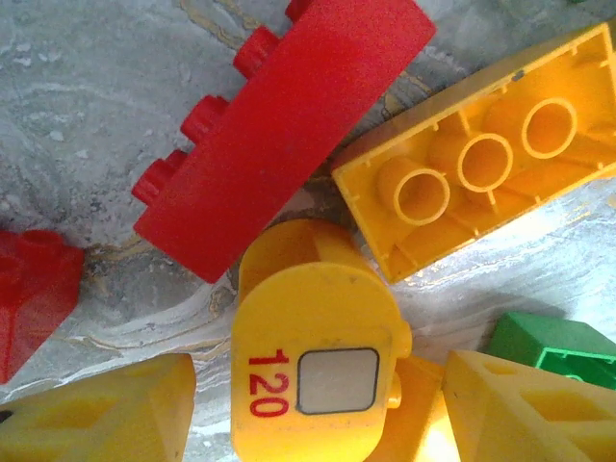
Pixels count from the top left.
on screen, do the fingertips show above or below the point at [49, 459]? above
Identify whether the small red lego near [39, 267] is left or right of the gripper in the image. left
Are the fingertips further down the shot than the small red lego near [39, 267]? yes
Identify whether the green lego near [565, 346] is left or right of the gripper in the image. right
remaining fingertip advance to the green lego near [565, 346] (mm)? about 13 millimeters
